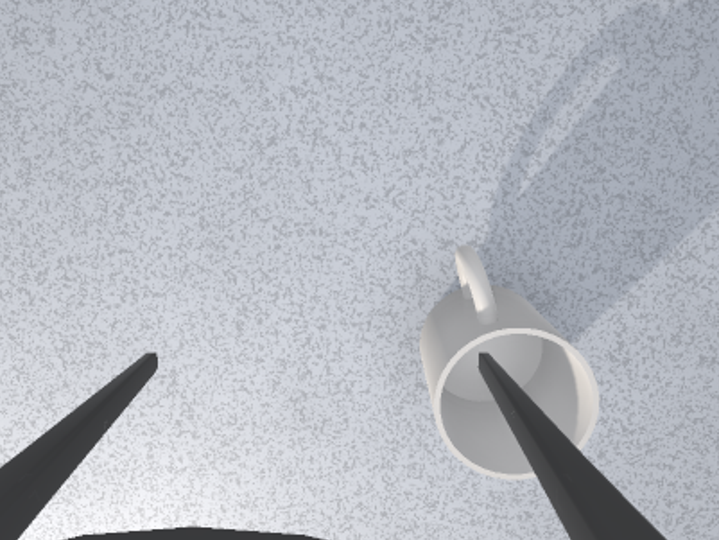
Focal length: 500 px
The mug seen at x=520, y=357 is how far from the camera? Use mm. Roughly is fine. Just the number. 330
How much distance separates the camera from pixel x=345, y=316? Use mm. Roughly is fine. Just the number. 331
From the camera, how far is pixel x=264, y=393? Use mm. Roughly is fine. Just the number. 346
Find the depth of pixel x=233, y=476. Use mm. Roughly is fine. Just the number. 361
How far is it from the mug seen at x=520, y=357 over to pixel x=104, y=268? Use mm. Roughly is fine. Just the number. 279
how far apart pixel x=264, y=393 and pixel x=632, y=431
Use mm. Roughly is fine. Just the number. 247
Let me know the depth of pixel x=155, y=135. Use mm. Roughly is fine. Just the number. 305
